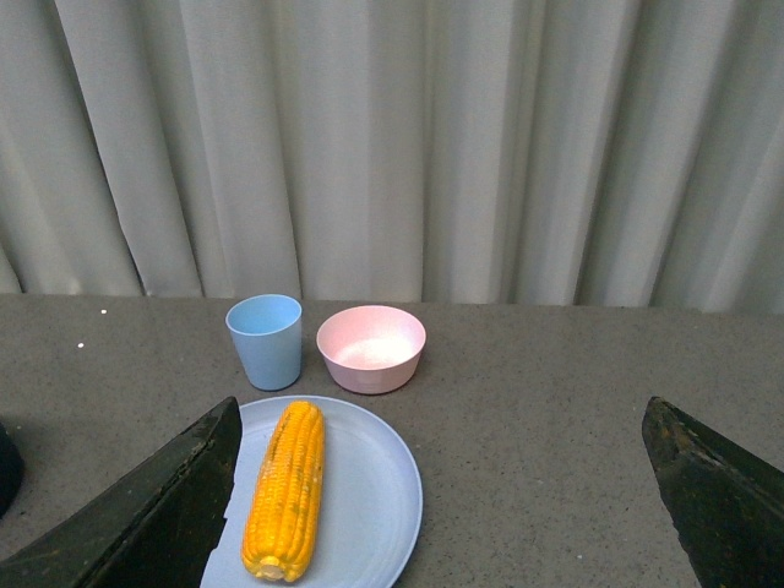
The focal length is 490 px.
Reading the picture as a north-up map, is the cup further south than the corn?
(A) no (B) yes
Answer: A
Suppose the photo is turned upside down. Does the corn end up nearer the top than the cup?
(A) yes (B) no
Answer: A
